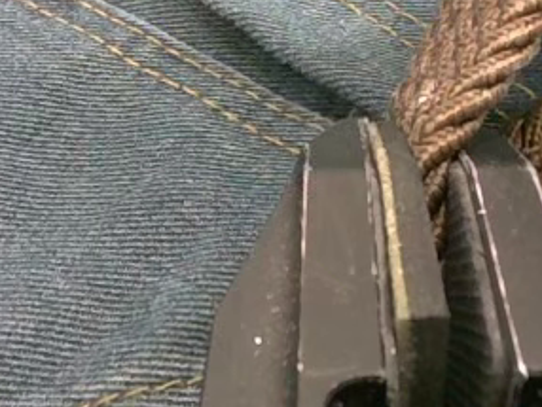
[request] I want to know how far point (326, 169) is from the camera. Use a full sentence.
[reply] Point (326, 169) lies at roughly 7.5cm from the camera.
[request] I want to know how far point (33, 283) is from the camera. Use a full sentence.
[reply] Point (33, 283) lies at roughly 11.0cm from the camera.
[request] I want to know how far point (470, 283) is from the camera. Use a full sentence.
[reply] Point (470, 283) lies at roughly 6.6cm from the camera.
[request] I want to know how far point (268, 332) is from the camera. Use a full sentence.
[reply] Point (268, 332) lies at roughly 6.3cm from the camera.
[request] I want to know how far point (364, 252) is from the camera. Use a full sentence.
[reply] Point (364, 252) lies at roughly 6.6cm from the camera.
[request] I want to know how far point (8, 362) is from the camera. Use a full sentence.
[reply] Point (8, 362) lies at roughly 10.4cm from the camera.
